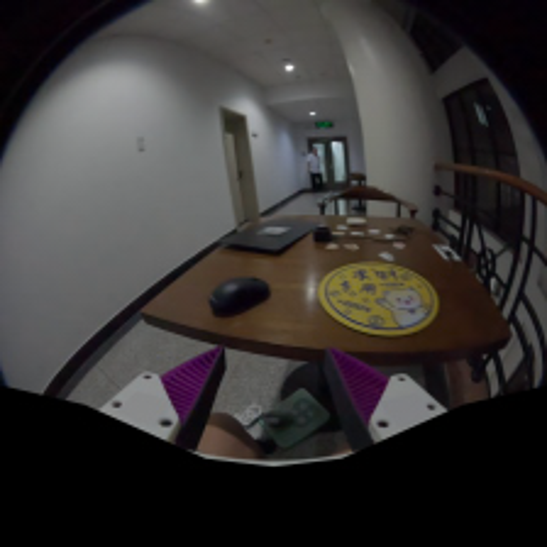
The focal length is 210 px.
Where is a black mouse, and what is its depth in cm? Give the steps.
Location: (238, 294)
Edges: (210, 305), (267, 285)
Size in the image = √((267 − 210)² + (305 − 285)²) = 60 px
Real size ≈ 8.2 cm
Depth = focal length × real size / size in the image = 210 × 8.2 / 60 = 28.7 cm
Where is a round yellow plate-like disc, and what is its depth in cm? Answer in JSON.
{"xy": [379, 299], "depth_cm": 25.5}
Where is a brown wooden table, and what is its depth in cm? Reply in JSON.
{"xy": [282, 313], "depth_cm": 26.2}
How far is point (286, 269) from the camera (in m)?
0.37
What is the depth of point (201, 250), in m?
2.19
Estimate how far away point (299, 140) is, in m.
5.44
